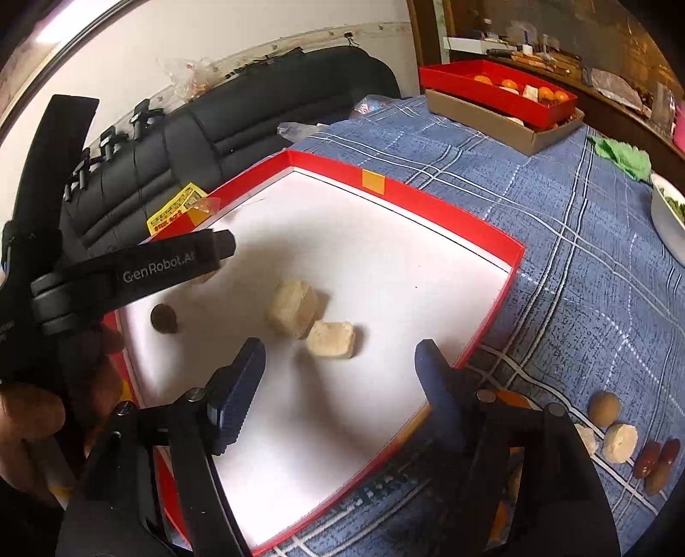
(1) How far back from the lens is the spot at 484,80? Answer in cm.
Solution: 28.8 cm.
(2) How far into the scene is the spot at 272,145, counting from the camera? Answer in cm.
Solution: 94.6 cm.
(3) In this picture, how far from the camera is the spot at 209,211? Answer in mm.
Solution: 238 mm.
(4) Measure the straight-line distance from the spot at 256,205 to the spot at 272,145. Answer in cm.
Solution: 85.4 cm.
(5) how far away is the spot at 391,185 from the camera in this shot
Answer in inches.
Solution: 8.0 in.
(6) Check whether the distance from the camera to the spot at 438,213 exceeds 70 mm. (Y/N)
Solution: Y.
